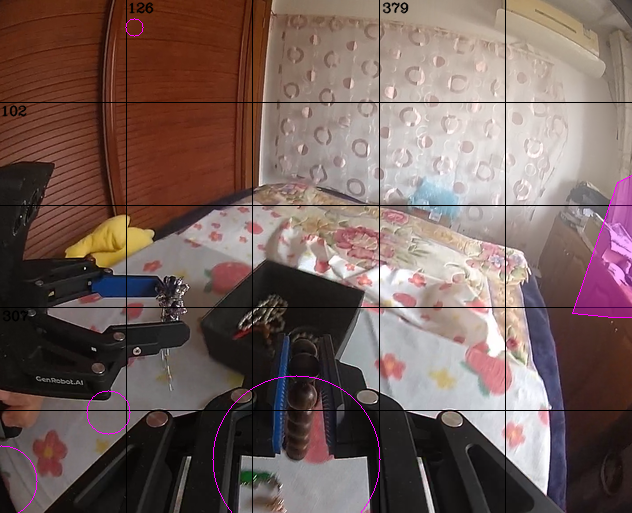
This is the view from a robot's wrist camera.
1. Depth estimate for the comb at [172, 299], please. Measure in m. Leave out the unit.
0.169
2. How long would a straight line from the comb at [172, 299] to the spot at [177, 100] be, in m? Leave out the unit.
1.027
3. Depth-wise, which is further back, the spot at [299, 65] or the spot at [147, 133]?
spot at [299, 65]
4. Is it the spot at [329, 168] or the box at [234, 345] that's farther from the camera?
spot at [329, 168]
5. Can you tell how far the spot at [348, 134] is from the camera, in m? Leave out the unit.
1.949
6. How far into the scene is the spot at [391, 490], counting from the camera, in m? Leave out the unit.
0.040
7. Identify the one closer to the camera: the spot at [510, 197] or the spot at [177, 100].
spot at [177, 100]
